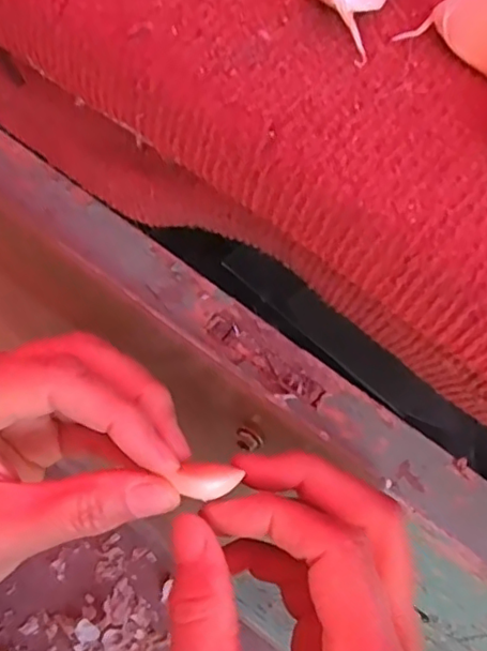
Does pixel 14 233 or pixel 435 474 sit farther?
pixel 14 233

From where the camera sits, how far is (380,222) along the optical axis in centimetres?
16.3

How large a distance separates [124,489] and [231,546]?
0.058 meters

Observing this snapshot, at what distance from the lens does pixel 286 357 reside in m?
0.261

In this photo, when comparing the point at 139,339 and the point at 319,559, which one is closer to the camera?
the point at 319,559

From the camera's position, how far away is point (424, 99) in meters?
0.176

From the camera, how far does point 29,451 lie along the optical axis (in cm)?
24.2

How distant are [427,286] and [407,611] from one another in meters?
0.107

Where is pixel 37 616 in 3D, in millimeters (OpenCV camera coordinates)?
(-258, 366, 736)

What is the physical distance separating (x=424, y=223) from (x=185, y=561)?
4.88 inches

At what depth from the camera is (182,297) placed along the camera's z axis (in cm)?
26.5

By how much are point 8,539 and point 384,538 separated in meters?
0.125

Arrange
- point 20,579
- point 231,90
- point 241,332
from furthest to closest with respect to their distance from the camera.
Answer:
point 20,579, point 241,332, point 231,90

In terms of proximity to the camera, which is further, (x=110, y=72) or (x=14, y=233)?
(x=14, y=233)

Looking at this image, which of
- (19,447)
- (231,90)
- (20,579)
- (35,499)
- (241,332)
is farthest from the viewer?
(20,579)

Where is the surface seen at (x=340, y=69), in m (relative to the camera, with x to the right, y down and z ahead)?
(0.024, -0.066, 0.177)

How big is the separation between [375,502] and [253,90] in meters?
0.132

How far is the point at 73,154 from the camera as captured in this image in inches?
10.41

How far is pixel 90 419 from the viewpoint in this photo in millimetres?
197

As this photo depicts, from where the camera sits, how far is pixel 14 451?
23.9 centimetres

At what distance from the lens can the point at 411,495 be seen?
24.2cm

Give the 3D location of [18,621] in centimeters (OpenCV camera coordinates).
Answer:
(-28.1, 37.1, 72.9)

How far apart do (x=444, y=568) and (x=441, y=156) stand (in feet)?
0.555
